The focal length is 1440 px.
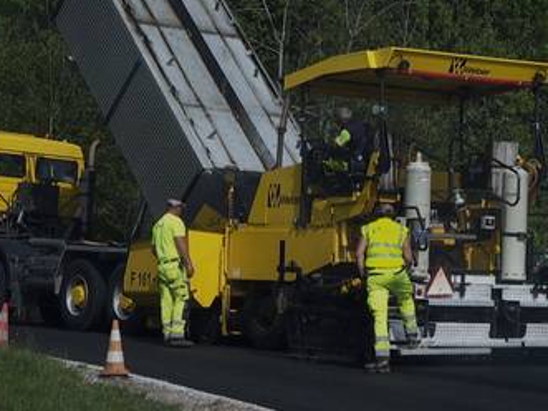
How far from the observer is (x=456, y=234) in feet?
45.2

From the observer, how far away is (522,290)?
13.4 metres

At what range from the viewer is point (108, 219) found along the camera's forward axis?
23.4 metres

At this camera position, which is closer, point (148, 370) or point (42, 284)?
point (148, 370)

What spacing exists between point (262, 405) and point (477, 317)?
11.9 feet

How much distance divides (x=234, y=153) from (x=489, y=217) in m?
3.23

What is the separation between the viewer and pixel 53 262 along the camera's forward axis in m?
18.2

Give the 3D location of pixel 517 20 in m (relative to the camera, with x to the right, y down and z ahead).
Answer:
(4.39, -3.33, 25.89)

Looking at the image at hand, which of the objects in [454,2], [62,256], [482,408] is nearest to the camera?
[482,408]

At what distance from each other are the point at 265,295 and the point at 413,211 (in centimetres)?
250

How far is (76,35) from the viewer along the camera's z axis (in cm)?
1761

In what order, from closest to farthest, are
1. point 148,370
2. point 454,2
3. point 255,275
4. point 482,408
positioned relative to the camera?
1. point 482,408
2. point 148,370
3. point 255,275
4. point 454,2

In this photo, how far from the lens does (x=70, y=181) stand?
19919 mm

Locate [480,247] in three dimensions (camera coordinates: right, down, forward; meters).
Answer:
(2.01, 0.41, 13.95)

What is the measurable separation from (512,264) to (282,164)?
2859 millimetres

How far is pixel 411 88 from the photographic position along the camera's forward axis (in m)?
14.2

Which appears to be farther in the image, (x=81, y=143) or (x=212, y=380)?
(x=81, y=143)

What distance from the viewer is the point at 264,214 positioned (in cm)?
1478

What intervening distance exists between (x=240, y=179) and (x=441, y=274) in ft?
10.6

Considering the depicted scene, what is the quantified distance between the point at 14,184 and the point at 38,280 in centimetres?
189

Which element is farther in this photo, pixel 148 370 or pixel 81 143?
pixel 81 143

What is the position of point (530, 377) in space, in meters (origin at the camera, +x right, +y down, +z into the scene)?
(2.20, 1.47, 12.32)

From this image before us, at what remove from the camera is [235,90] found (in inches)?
642
